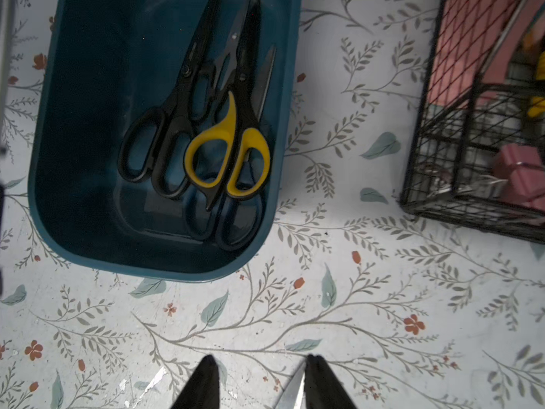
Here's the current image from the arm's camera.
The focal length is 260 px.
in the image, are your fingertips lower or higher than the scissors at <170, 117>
The fingertips are lower in the image.
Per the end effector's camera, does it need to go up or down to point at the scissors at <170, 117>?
Going by the hand-eye camera, the hand must shift toward the scissors at <170, 117> up.
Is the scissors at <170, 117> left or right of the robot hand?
From the hand's current position, the scissors at <170, 117> is to the left.
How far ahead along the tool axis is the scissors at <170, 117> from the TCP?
Projected onto the approach axis, the distance from the fingertips to the scissors at <170, 117> comes to 7.0 in.
